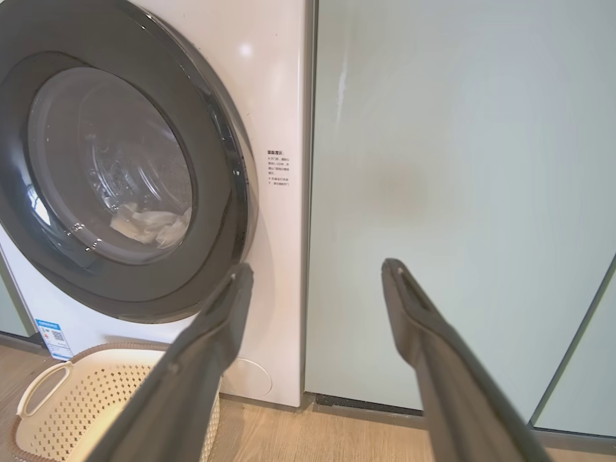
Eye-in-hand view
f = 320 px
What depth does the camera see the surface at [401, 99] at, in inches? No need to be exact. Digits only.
14

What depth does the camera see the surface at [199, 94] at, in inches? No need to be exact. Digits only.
15

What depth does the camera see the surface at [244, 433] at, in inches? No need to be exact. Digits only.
24

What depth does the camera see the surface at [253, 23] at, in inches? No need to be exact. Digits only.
14

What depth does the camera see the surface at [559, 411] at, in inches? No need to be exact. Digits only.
20

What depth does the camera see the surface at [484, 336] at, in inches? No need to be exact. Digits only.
19

